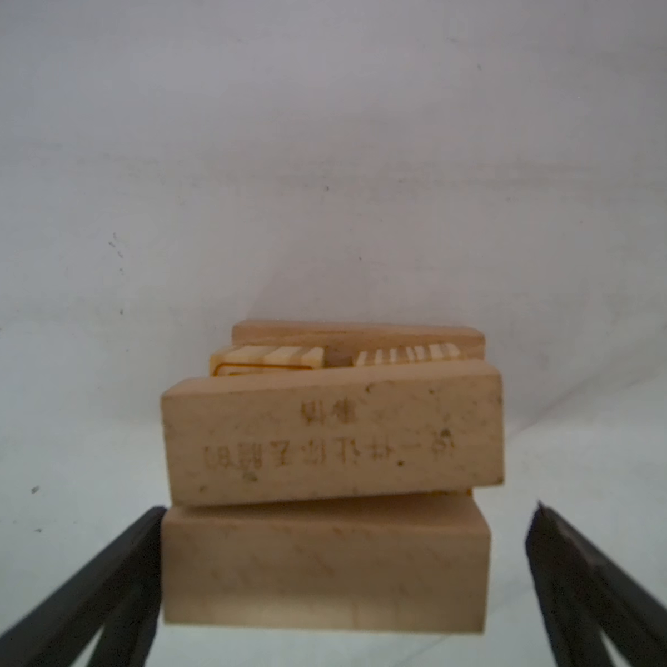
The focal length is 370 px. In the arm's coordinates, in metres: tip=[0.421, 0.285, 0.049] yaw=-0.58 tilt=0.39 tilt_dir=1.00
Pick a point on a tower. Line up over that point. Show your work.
Tower: at (329, 440)
Spot straight below the gripper: (344, 529)
Gap right in the picture ≈ -0.002 m
Gap up in the picture ≈ 0.025 m
Picture right, in the arm's axes = (cos(yaw), sin(yaw)) = (cos(-0.58), sin(-0.58)) = (0.836, -0.548)
Picture up, in the arm's axes = (-sin(yaw), cos(yaw)) = (0.548, 0.836)
Move = gap right × picture right + gap up × picture up = -0.002 × (0.836, -0.548) + 0.025 × (0.548, 0.836) = (0.012, 0.022) m
Goal = tip + move = (0.421, 0.285) + (0.012, 0.022) = (0.433, 0.307) m
Length of the move = √(0.012² + 0.022²) = 0.025 m
Lined up already (within 0.02 m)? 0.025 ≥ 0.02, so no
